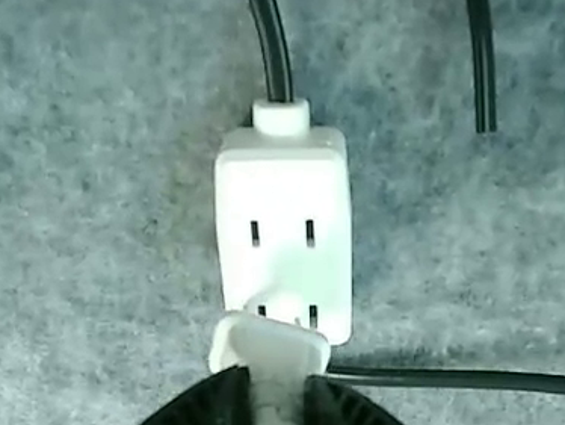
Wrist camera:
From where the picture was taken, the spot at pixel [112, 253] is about 17.4 cm away.
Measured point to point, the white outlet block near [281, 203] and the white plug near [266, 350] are 3.1 cm apart.
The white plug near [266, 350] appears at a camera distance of 13.7 cm.
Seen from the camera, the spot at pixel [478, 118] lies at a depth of 14.0 cm.
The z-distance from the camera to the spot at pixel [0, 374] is 19.1 cm.
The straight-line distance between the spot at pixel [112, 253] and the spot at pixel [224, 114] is 4.7 cm.
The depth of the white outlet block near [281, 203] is 14.4 cm.
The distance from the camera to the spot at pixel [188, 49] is 15.4 cm.
